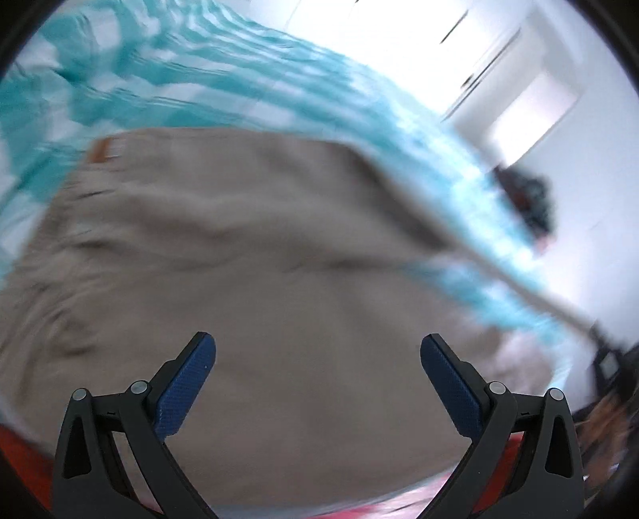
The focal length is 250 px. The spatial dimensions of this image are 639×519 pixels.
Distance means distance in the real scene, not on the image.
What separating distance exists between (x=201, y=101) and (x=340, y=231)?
1.049 feet

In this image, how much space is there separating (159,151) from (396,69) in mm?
2240

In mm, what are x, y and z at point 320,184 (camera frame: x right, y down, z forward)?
(5, -99, 296)

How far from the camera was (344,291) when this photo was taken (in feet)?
0.772

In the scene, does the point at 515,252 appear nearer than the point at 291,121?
No

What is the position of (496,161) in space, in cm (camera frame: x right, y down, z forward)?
(229.5, -130.3, 232.0)

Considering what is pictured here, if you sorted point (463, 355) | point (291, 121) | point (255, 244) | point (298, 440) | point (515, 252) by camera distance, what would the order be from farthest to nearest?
1. point (515, 252)
2. point (291, 121)
3. point (463, 355)
4. point (255, 244)
5. point (298, 440)

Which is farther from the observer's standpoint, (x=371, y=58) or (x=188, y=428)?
(x=371, y=58)

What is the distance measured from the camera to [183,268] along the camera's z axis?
16.7 cm

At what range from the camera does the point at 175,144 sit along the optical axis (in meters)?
0.232

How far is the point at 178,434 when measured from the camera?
0.102 meters

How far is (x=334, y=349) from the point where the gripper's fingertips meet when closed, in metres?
0.075

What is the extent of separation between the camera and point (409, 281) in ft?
0.938

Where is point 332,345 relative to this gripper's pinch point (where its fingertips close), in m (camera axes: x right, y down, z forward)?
(0.013, 0.033, 0.066)

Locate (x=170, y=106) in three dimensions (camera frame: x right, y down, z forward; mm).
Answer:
(-226, -243, 273)

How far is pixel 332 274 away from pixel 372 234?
0.077 m

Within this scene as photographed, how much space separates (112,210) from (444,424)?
14.23 inches

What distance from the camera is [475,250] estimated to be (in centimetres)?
45.2

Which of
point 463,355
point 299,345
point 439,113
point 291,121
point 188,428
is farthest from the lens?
point 439,113

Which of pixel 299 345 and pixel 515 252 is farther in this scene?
pixel 515 252

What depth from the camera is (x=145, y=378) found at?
110mm

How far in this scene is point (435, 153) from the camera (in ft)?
2.139

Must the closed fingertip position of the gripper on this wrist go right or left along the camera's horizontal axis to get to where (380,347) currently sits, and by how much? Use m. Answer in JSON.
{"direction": "right", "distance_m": 0.059}

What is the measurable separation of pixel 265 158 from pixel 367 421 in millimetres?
302

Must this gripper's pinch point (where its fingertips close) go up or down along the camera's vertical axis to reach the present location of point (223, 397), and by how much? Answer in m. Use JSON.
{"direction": "down", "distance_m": 0.049}

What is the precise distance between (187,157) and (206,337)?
22.3 cm

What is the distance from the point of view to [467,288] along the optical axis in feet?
1.181
